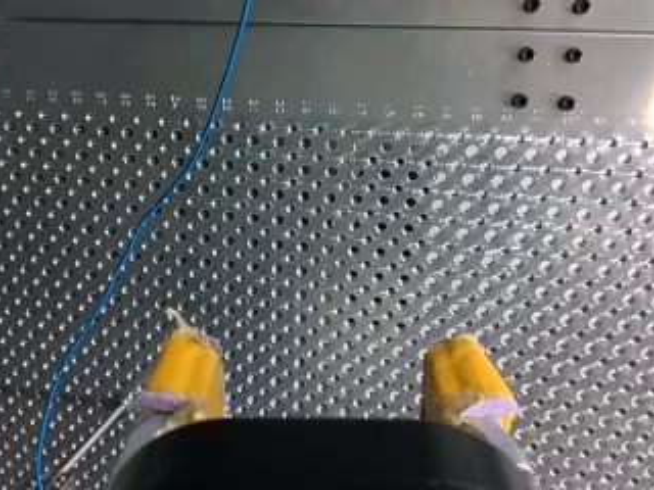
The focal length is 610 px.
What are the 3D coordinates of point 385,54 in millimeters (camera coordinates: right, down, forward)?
(40, -132, 430)

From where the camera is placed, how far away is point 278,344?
1.651 feet

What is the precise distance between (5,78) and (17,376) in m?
0.26

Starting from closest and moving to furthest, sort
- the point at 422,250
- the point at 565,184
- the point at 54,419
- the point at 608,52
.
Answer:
the point at 608,52
the point at 565,184
the point at 422,250
the point at 54,419

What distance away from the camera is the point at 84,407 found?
0.55m

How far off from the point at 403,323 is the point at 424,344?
0.02 m

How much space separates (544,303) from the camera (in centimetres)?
45.9

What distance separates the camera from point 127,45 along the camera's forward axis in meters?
0.46

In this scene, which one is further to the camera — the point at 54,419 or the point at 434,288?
the point at 54,419

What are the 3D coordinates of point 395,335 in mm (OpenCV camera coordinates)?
(54, 72, 485)

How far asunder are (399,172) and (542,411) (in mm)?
218

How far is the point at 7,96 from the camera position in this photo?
48.3 cm

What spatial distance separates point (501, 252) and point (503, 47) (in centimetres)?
14.2

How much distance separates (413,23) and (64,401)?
437mm

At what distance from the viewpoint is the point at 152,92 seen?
46.4cm

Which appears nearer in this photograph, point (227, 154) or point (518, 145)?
point (518, 145)

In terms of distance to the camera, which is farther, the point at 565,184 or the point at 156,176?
the point at 156,176

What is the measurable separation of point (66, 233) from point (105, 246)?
34 millimetres

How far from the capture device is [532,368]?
0.47 metres

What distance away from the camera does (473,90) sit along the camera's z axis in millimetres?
427

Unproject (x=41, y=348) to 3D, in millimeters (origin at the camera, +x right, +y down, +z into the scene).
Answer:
(-253, 92, 542)

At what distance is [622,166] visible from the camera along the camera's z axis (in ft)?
1.40

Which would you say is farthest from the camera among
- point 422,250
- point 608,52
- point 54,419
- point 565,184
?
point 54,419
